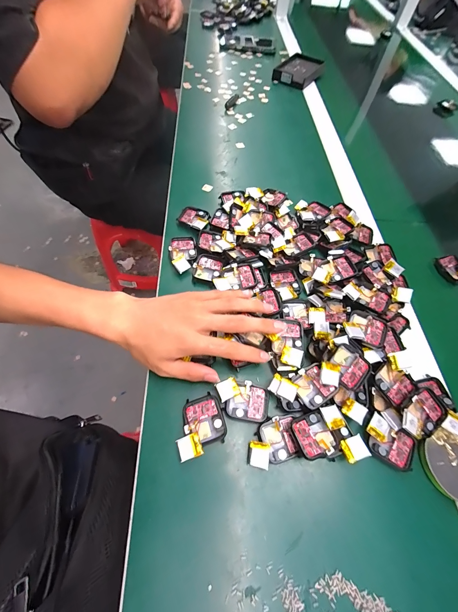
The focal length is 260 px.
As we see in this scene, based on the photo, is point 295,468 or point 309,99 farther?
point 309,99

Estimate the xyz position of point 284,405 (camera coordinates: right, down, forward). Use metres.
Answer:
(0.058, 0.103, 0.272)

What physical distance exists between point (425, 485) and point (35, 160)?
0.846 meters

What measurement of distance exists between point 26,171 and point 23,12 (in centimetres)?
148.9

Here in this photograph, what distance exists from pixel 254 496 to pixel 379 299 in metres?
0.256

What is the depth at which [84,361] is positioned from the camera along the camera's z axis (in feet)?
3.340

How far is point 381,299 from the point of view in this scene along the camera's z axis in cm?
32.0

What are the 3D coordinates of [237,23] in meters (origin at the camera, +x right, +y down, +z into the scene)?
(0.028, -0.907, 0.843)

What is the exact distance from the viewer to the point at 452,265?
0.393 metres

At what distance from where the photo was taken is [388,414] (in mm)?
267

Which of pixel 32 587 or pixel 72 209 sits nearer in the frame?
pixel 32 587

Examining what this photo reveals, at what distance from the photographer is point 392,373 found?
0.938ft

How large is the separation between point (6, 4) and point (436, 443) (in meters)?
0.697

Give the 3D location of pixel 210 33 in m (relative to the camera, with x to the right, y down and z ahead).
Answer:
(-0.055, -0.818, 0.789)

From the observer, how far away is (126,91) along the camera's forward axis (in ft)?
1.828

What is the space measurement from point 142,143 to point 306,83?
1.403ft

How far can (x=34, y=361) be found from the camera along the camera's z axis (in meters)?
1.007

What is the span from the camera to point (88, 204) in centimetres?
67.0

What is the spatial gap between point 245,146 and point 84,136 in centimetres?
34.9

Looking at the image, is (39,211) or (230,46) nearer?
(230,46)

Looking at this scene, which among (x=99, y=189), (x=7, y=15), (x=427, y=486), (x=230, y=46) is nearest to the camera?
(x=427, y=486)

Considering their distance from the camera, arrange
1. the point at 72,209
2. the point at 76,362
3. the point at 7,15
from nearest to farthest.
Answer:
the point at 7,15 → the point at 76,362 → the point at 72,209

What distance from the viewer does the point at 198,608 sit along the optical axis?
0.668 ft
